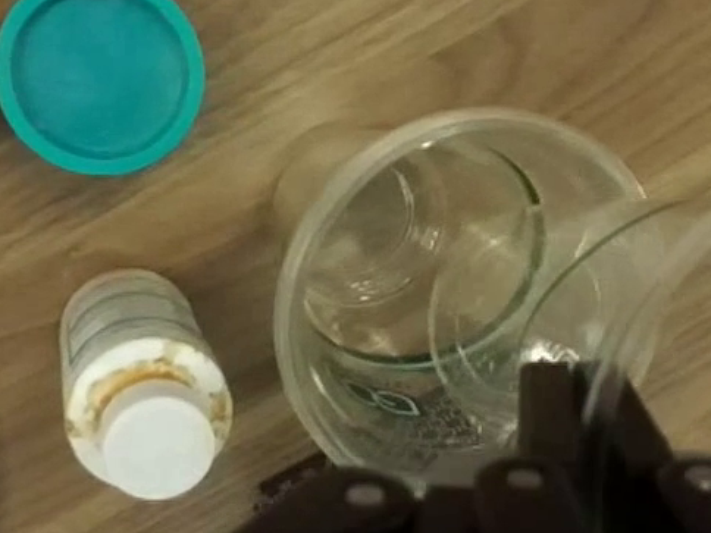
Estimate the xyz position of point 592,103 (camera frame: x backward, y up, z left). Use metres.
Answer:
(-0.365, 0.055, -0.081)

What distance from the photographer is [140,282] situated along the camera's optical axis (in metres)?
0.320

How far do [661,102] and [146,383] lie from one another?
21.0 centimetres

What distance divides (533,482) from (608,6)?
10.41 inches

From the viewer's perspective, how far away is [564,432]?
14.4cm

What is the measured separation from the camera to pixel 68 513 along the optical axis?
35.4cm

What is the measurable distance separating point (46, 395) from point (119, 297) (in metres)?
0.059

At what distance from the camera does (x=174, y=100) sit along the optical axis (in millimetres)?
279

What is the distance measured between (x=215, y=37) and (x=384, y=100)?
0.057 metres

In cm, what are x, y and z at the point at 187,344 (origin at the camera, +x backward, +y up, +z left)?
(-27.2, -2.0, 4.2)

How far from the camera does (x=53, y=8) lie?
0.869 ft

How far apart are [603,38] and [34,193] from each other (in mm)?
190

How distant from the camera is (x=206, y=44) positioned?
326mm

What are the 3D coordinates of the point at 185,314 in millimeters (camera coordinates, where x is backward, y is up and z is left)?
(-306, -14, 48)

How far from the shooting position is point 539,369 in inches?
6.41

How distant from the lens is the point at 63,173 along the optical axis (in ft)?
1.066

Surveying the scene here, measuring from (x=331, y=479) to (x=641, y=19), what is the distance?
279mm

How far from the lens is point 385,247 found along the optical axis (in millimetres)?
334
